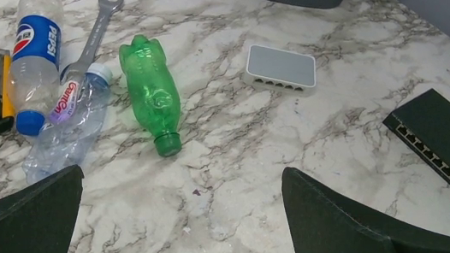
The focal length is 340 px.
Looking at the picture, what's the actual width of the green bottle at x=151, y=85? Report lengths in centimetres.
Maybe 5.7 centimetres.
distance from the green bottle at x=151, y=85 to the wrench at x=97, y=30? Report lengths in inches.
About 7.5 inches, straight-line.
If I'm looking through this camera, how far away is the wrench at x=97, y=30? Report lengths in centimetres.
Close to 53.1 centimetres.
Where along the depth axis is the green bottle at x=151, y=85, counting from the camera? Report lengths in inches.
Its depth is about 16.1 inches.
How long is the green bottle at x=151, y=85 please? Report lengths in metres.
I'd put the green bottle at x=151, y=85 at 0.162 metres.
